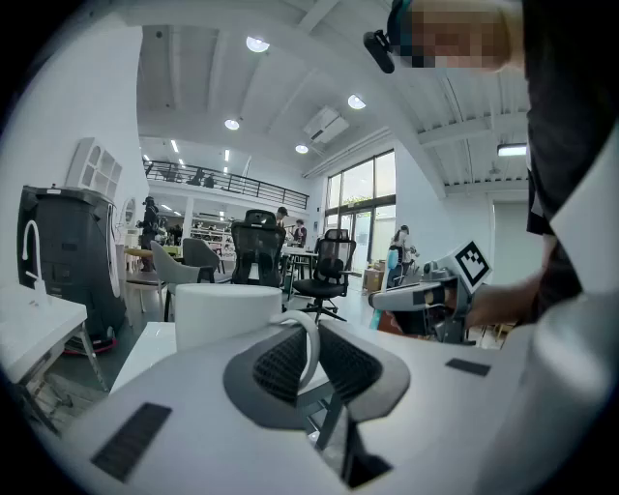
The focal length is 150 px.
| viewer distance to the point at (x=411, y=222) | 3.11 m. |
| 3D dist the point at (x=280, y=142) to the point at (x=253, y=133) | 1.20 m. |
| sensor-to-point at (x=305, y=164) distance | 6.36 m. |
